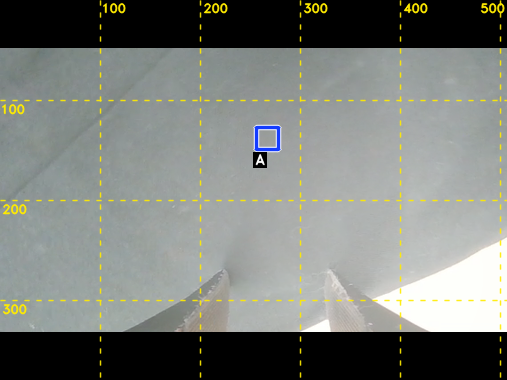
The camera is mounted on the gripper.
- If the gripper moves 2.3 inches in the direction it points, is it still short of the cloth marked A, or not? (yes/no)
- No
